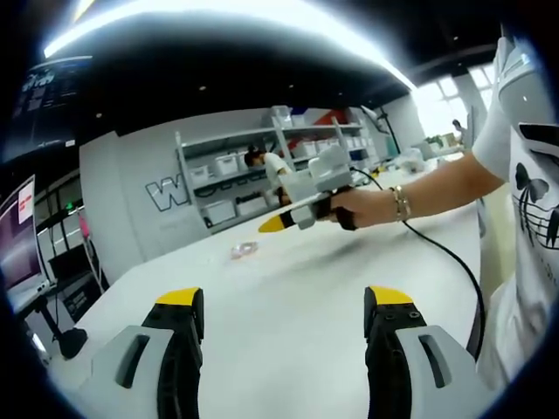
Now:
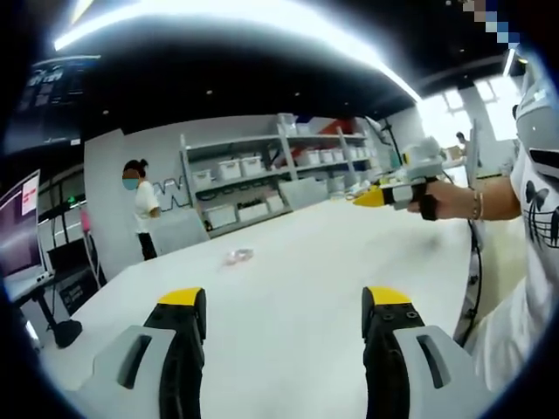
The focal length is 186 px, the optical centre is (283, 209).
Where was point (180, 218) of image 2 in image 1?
[179, 216]
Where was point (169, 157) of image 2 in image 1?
[164, 156]
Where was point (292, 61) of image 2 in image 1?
[284, 53]
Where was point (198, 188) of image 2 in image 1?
[196, 185]
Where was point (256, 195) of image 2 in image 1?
[254, 188]
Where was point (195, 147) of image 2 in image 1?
[190, 144]
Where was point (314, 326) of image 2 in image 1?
[334, 315]
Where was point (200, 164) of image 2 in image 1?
[197, 161]
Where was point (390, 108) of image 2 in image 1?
[385, 97]
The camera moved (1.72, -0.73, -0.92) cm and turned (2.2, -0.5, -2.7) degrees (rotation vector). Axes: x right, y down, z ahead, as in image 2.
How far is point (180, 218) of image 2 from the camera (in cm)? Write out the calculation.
In image 1: (179, 216)
Lens distortion: too large to triangulate
Depth by eye ≈ 146.8 cm
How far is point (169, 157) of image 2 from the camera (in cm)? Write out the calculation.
In image 1: (164, 156)
Lens distortion: too large to triangulate
Depth by eye ≈ 279.0 cm
